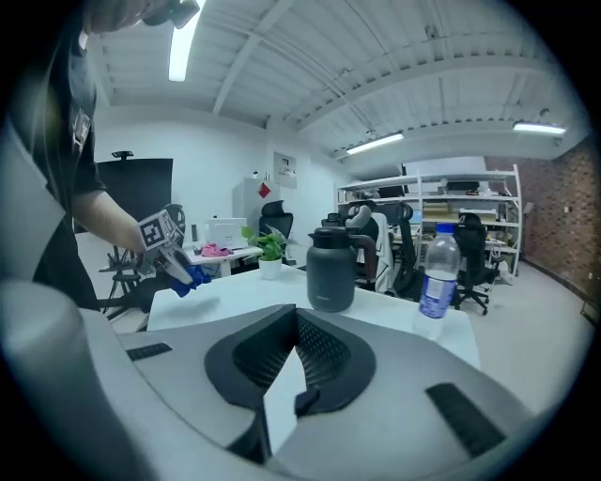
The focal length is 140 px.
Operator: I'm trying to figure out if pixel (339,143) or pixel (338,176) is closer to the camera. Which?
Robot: Pixel (339,143)
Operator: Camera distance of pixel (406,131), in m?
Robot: Roughly 2.18 m
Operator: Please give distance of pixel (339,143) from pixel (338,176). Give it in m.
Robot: Roughly 0.89 m
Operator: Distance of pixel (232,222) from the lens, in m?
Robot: Roughly 1.07 m
